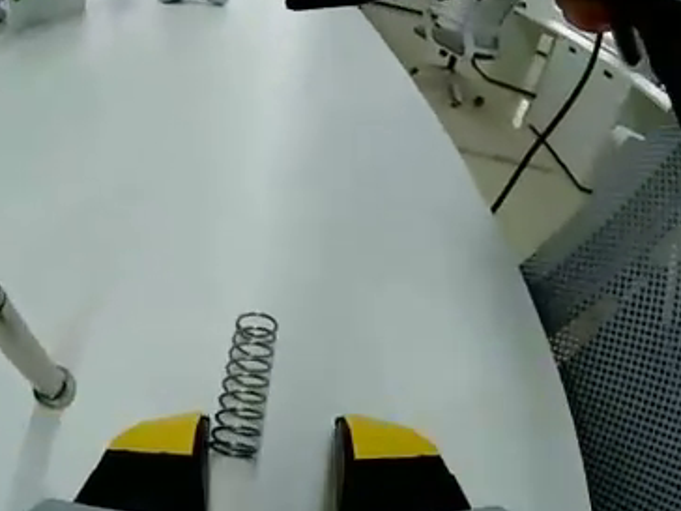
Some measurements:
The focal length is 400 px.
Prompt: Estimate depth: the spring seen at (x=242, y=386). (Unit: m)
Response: Approx. 0.133m

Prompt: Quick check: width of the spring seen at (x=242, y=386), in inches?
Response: Approx. 0.7in

